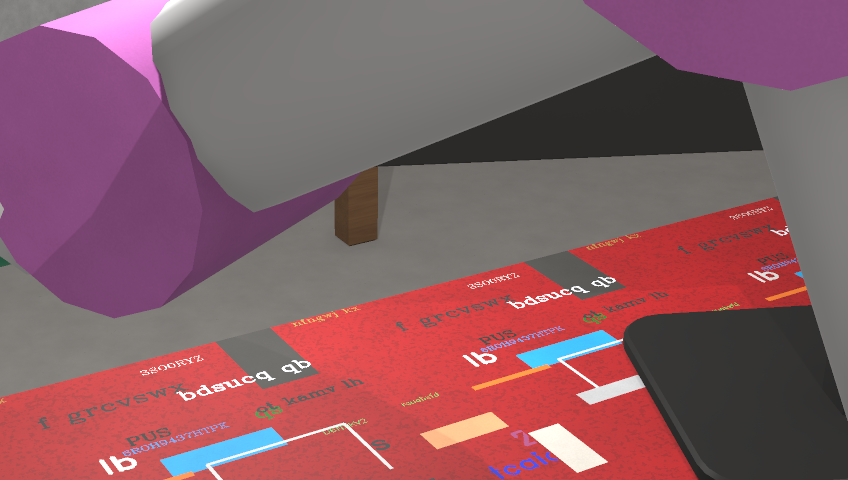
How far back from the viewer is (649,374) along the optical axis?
0.761m

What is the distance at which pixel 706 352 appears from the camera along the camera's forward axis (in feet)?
2.565

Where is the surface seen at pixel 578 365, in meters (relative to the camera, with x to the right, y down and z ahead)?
(0.081, 0.066, 0.788)

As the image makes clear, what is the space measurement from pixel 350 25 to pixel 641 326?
0.439m

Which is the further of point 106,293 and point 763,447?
point 763,447

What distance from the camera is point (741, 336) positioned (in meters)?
0.799

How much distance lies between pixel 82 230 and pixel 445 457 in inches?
9.85

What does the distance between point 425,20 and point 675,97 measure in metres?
0.311

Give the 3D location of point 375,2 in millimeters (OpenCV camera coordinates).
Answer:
(-13, -62, 391)

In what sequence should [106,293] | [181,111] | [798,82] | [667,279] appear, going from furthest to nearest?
[667,279] > [106,293] > [181,111] > [798,82]

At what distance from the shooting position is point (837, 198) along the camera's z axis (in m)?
0.315

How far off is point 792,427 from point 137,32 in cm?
38.2

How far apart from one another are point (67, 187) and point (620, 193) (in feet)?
7.296

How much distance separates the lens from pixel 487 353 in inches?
31.41

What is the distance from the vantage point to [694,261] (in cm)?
90.6

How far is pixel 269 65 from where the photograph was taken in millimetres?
434

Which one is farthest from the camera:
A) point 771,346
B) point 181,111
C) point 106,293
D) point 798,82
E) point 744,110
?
point 771,346

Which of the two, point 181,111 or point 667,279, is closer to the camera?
point 181,111

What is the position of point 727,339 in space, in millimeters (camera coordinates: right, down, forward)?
(160, 52, 795)

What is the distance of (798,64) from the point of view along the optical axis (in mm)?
289

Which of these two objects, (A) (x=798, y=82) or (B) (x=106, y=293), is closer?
(A) (x=798, y=82)

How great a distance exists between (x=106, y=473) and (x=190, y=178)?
0.823 ft

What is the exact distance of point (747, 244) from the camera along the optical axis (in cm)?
92.9
